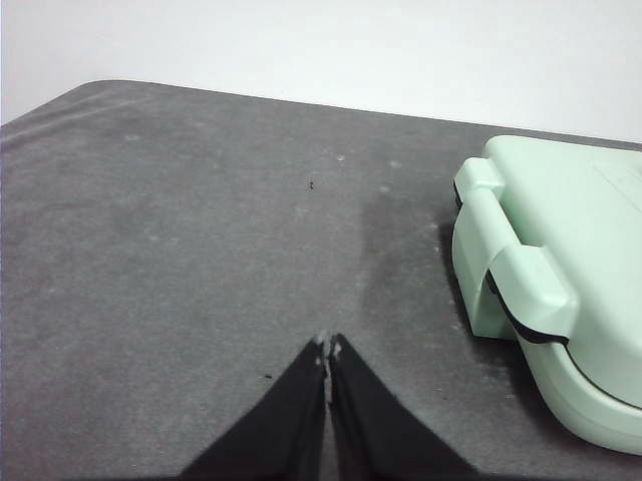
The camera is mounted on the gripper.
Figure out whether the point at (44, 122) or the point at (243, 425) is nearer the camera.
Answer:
The point at (243, 425)
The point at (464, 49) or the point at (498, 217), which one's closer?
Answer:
The point at (498, 217)
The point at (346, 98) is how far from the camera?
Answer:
688 millimeters
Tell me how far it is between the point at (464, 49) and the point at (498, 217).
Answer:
448 millimeters
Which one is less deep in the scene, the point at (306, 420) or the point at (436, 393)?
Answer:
The point at (306, 420)
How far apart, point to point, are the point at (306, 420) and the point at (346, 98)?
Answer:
654 millimeters
